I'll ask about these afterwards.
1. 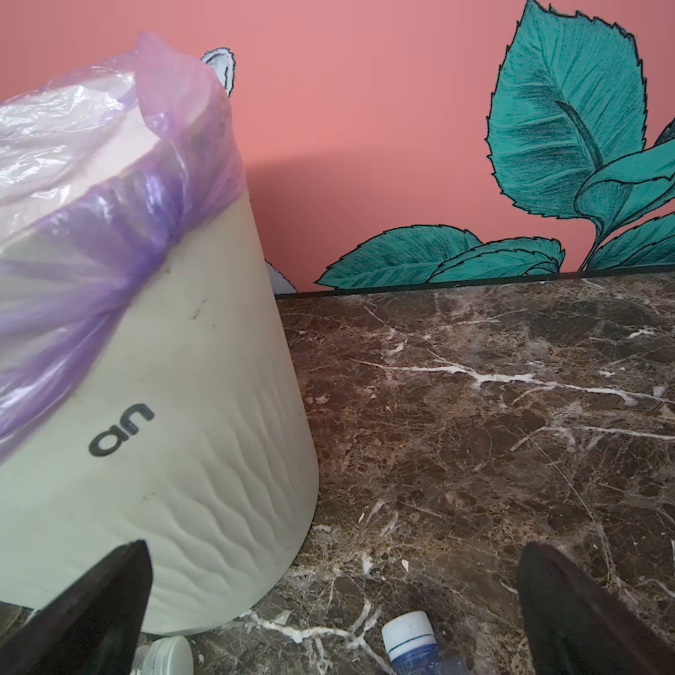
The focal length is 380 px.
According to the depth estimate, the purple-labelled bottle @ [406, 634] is 23.6 cm from the camera.
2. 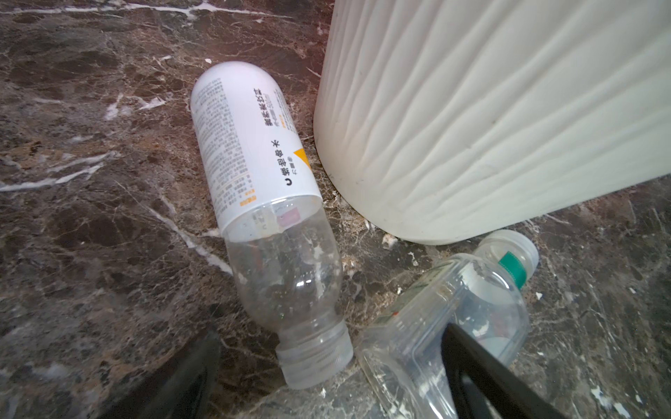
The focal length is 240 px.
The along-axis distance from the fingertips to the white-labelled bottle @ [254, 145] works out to 7.2 cm.
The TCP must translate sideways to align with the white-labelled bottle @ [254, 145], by 4.0 cm to the left.
